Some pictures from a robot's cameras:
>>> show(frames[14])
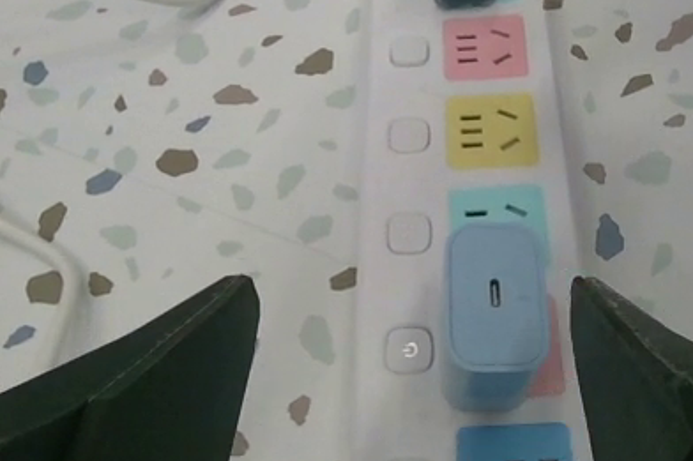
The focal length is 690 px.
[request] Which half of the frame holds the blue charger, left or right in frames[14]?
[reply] right
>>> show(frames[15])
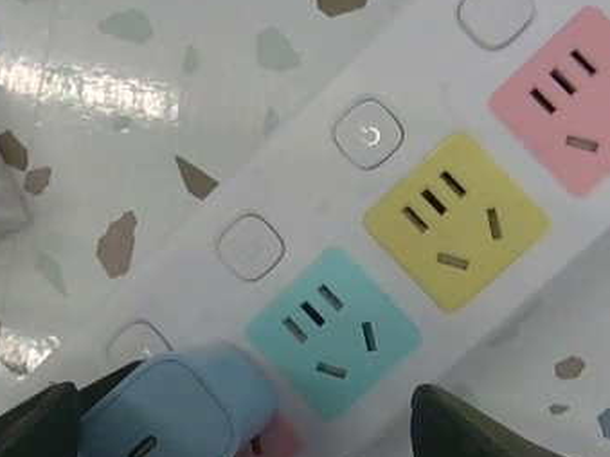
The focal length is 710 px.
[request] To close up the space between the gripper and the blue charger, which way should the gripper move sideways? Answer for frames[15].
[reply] left
